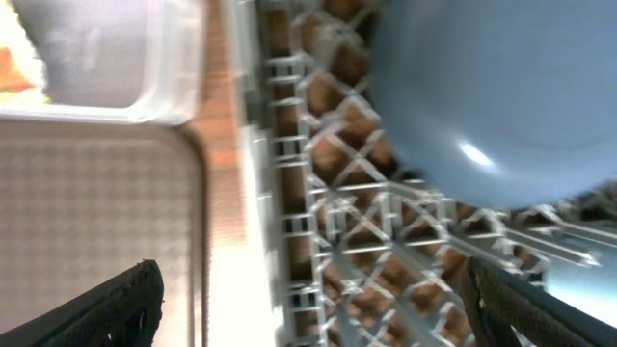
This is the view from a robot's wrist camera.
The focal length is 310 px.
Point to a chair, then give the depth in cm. I don't see a chair.
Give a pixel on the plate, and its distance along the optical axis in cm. (501, 96), 17.5 cm
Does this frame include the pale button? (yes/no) no
